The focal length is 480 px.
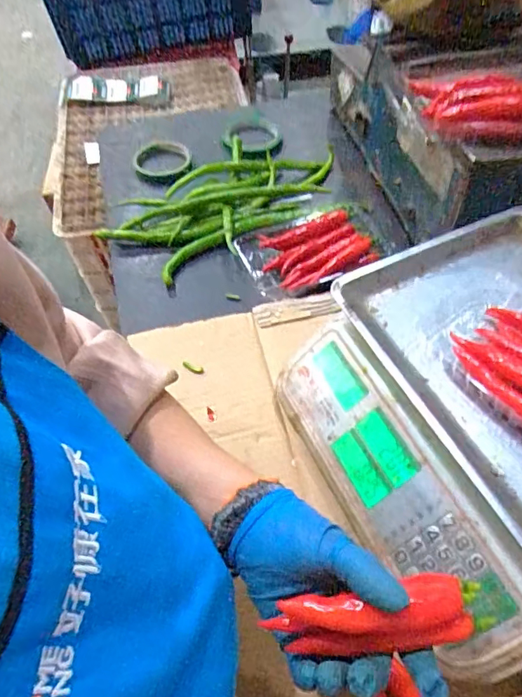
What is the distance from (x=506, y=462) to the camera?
1.142 feet

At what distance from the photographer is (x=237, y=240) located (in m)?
0.643

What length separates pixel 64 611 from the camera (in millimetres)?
188

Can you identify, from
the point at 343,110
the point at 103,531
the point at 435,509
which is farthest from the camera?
the point at 343,110

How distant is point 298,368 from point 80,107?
3.564 feet

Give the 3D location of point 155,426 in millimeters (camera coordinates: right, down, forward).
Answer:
(-76, 60, 364)

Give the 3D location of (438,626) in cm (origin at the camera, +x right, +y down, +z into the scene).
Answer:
(10.2, 16.0, 25.6)

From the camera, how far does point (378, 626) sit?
25.2cm

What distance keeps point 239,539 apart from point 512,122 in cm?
46.3

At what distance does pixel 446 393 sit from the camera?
38.7cm

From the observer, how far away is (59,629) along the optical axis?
0.186 m

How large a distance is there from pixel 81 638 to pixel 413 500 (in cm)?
27.4

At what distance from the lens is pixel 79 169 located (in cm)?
113.4

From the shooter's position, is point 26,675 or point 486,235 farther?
point 486,235

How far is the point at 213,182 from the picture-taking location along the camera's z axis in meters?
0.694

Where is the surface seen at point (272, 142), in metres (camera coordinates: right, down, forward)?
(0.025, -0.324, 0.803)

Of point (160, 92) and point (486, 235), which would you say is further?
point (160, 92)

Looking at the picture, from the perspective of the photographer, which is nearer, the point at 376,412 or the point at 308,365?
the point at 376,412

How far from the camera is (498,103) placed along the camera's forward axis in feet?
1.552

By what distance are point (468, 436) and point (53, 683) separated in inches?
12.15

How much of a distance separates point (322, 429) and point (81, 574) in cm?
29.3

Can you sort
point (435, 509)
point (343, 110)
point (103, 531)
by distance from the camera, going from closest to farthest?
point (103, 531) < point (435, 509) < point (343, 110)

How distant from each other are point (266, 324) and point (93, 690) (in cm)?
42.7
